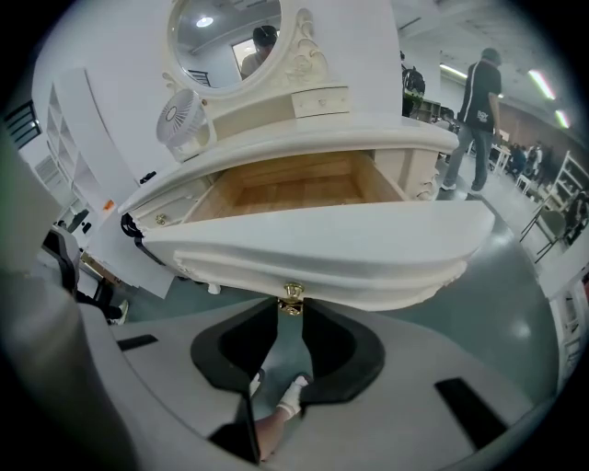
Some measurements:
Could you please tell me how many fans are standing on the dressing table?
There is one fan on the dressing table.

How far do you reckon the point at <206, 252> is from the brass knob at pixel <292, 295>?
Approximately 95 millimetres

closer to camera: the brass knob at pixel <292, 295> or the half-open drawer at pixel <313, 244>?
The half-open drawer

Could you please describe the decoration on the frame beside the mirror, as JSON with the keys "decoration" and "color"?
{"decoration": "carved scrollwork", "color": "cream white"}

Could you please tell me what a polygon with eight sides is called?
An octagon

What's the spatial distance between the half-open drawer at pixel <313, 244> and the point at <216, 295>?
Approximately 1011 millimetres

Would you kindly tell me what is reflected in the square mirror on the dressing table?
The mirror is actually rounded rather than square, and it reflects a person in dark headwear and a ceiling light.

